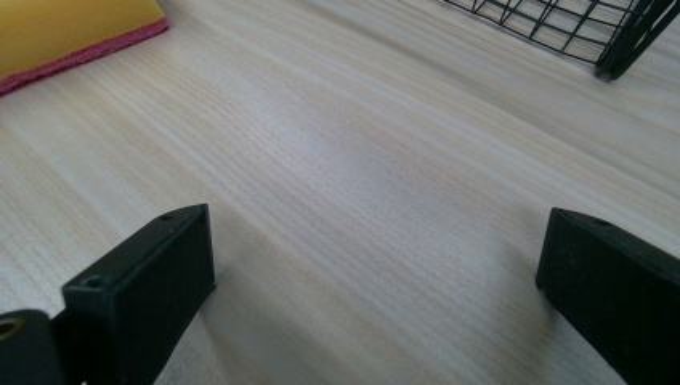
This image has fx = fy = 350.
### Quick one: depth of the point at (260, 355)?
Around 8.9 centimetres.

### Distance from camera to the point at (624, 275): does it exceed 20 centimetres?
no

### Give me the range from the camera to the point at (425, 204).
10.9 centimetres.

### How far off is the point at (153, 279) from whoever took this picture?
The depth is 6.1 centimetres.

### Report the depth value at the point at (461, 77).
That's 13.3 centimetres.

